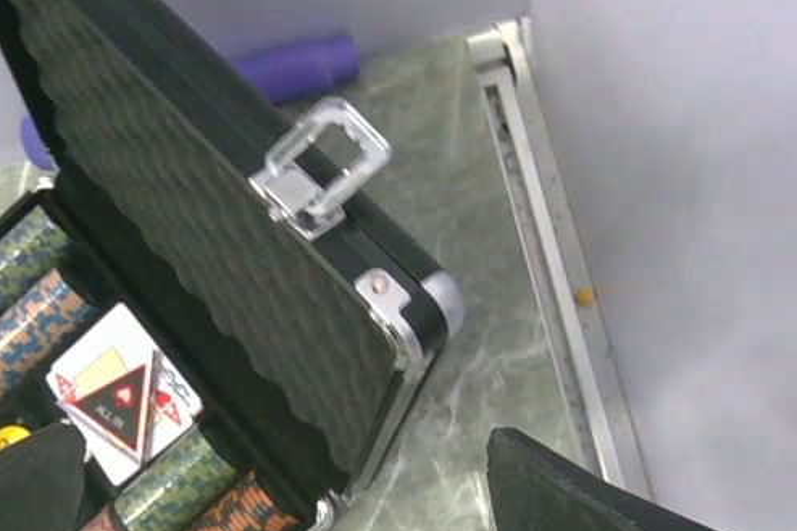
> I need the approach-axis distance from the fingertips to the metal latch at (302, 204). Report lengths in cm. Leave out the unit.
8.0
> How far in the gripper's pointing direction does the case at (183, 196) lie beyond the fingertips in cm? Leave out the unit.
18.4
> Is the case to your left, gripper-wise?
yep
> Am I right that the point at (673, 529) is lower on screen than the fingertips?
yep
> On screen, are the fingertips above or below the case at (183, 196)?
below
